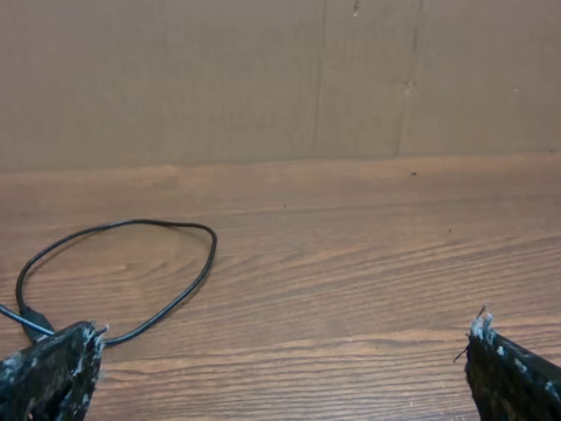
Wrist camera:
### Which object lies further away from the lens, point (194, 309) or point (263, 359)?
The more distant is point (194, 309).

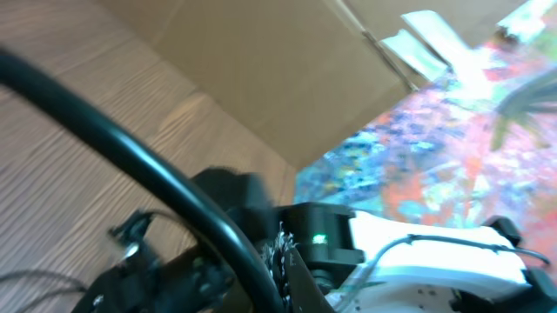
### Which object lies further away from the lens, point (392, 49) or point (62, 68)?
The more distant is point (392, 49).

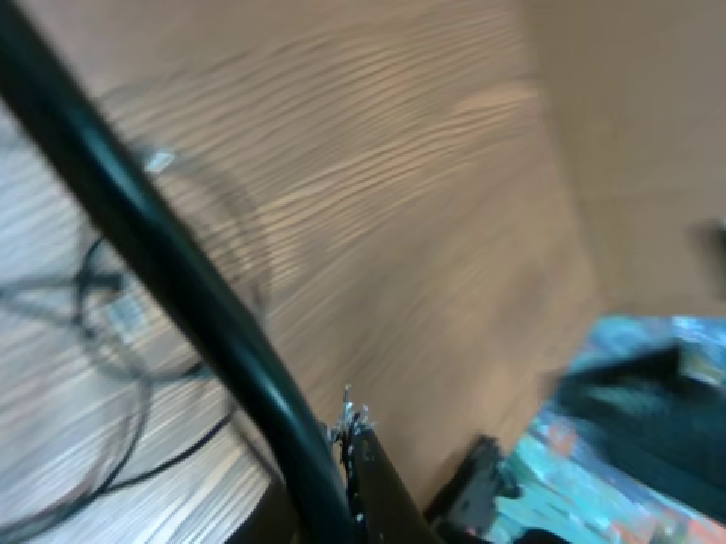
### Which object lies further away from the lens, point (395, 195) or point (220, 49)?
The more distant is point (395, 195).

